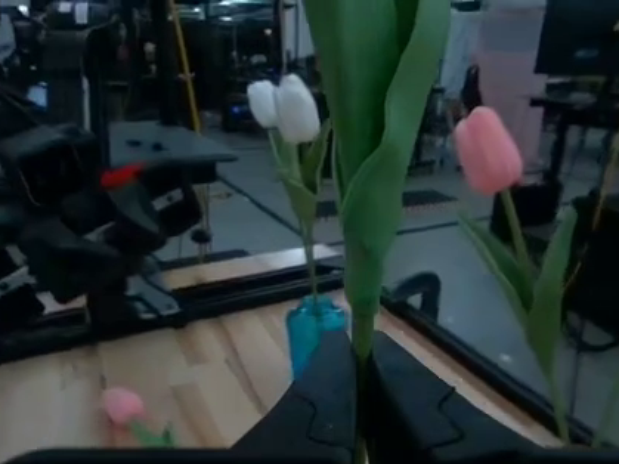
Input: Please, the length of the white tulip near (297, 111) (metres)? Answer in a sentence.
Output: The estimated length of the white tulip near (297, 111) is 0.045 metres.
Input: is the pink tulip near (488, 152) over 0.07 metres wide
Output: nope
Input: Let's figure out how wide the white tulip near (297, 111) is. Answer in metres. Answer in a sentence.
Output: Width-wise, the white tulip near (297, 111) comes in at 0.027 metres.
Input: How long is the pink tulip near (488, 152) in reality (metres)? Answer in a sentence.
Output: Judging from the image, the pink tulip near (488, 152) is about 0.043 metres long.
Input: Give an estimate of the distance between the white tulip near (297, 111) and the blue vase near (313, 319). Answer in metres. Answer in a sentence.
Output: From the white tulip near (297, 111) to the blue vase near (313, 319) it is 0.243 metres.
